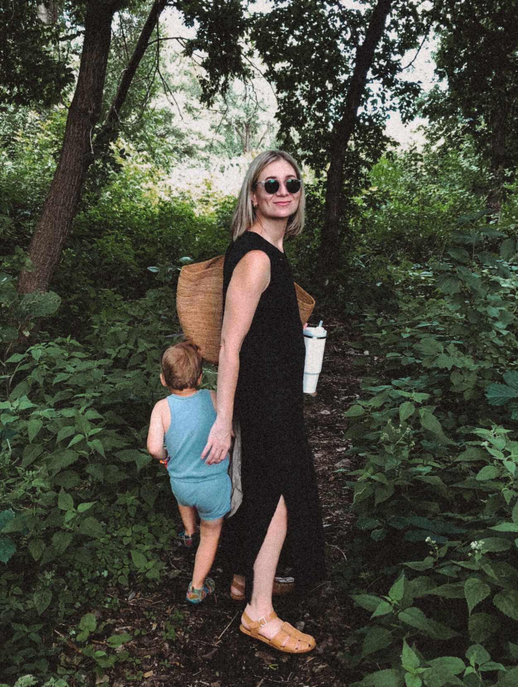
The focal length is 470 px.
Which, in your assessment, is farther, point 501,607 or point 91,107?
point 91,107

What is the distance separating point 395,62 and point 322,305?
12.8ft

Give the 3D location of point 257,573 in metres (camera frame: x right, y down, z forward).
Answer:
(-0.01, 1.06, 2.15)

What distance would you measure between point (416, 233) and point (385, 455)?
9.19 meters

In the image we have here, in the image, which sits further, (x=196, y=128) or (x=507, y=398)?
(x=196, y=128)

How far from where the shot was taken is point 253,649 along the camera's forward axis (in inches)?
87.2

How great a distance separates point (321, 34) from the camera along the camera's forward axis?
22.3ft

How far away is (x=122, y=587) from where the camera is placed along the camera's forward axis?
249cm

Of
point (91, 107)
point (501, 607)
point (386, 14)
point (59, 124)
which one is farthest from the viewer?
point (59, 124)

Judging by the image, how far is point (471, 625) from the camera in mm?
1586

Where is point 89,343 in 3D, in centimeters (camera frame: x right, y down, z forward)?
(-187, 0, 513)

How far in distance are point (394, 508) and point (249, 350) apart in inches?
46.1

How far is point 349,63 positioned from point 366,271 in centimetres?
326

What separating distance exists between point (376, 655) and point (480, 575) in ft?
1.80

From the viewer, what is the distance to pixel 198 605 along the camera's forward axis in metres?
2.45

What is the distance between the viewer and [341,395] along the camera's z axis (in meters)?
5.01

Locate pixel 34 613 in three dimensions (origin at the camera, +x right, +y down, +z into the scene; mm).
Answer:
(-1023, 1233, 2127)

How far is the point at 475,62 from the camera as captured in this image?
614 cm

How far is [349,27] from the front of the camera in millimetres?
7039

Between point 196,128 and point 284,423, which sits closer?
point 284,423

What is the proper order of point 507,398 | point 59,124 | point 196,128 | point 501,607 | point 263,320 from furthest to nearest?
1. point 196,128
2. point 59,124
3. point 507,398
4. point 263,320
5. point 501,607

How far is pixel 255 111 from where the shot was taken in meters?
6.44

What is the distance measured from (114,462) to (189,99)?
2832 centimetres
